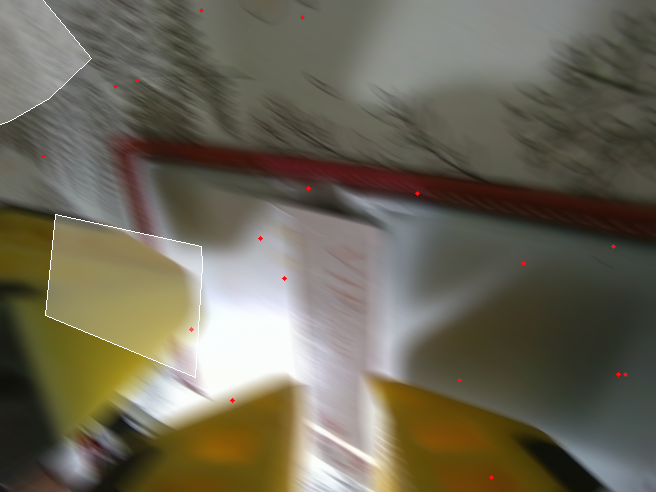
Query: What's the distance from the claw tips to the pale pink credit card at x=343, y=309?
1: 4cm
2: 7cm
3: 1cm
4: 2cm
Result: 4
